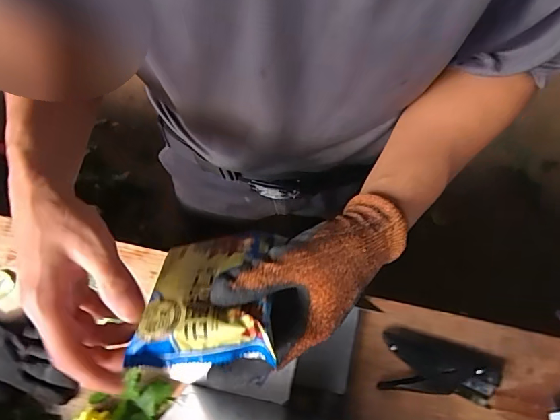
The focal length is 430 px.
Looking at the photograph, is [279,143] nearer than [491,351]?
Yes

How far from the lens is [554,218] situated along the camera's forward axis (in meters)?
1.413

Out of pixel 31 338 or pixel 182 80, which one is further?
pixel 31 338

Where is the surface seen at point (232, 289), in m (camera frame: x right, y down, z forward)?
(-0.031, 0.052, 0.280)

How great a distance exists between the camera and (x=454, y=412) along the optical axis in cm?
56.7

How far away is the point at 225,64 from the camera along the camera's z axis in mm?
301

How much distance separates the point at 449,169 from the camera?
1.098ft

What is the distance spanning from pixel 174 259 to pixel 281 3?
0.645 feet

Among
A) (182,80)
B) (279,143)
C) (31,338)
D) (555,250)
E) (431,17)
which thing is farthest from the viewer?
(555,250)

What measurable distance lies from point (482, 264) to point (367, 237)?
133.2cm

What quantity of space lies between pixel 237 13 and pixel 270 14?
0.020m

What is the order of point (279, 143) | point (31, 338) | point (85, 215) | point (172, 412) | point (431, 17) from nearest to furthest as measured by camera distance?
point (431, 17) → point (85, 215) → point (279, 143) → point (172, 412) → point (31, 338)

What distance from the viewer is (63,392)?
576 mm

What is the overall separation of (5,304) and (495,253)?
140.2cm

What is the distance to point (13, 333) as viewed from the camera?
558 millimetres

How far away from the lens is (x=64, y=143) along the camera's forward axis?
1.099 ft

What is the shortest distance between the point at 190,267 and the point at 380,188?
0.153 metres

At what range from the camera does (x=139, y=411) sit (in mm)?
566

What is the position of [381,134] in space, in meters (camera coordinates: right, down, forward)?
(0.094, -0.069, 0.397)

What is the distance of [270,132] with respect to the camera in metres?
0.381

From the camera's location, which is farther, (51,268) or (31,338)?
(31,338)

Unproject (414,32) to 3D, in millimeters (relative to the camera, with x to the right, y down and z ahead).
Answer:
(83, -110, 266)

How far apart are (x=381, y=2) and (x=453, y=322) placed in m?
0.476
